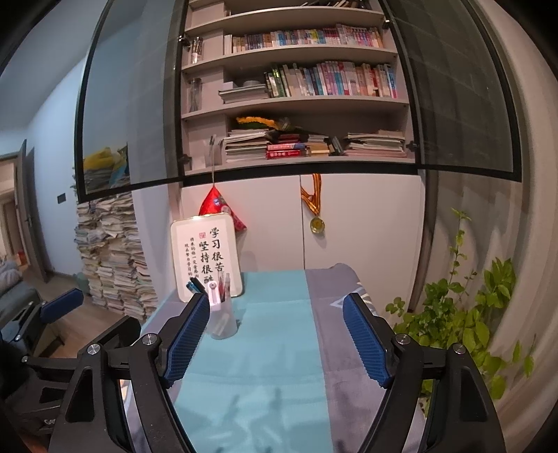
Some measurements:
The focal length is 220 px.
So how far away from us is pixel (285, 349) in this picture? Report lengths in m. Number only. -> 0.390
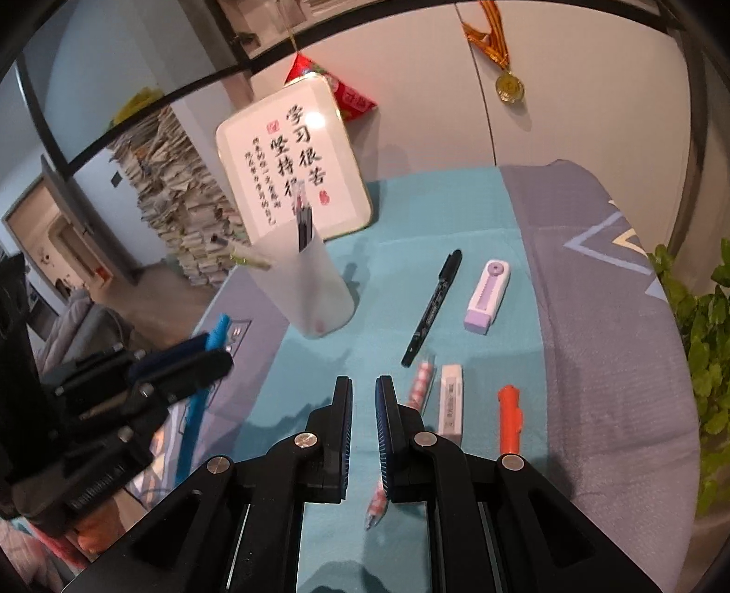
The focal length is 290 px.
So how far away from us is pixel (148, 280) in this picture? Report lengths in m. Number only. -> 2.295
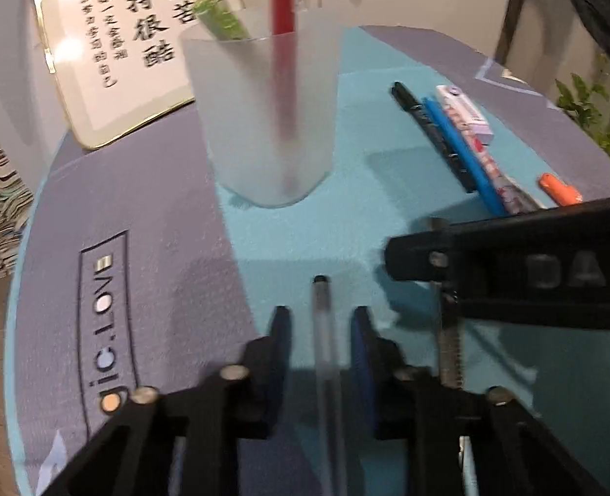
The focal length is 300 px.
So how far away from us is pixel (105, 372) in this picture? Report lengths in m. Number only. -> 0.115
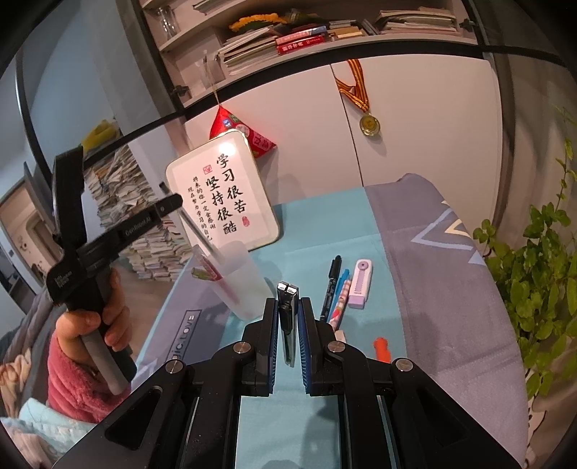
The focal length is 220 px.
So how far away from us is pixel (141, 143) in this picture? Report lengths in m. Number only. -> 0.634
